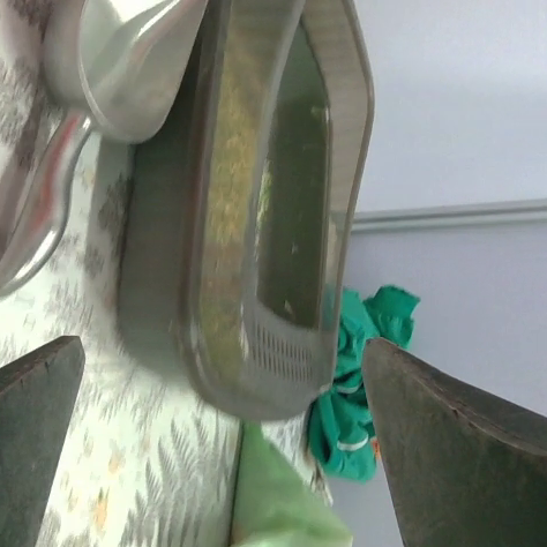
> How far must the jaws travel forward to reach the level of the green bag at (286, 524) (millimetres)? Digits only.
25
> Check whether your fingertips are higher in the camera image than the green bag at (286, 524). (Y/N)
Y
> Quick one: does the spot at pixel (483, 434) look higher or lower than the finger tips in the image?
lower
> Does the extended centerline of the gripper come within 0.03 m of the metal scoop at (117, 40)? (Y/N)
N
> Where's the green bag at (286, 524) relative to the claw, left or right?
right
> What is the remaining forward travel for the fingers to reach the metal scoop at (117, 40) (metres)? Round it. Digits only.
0.17
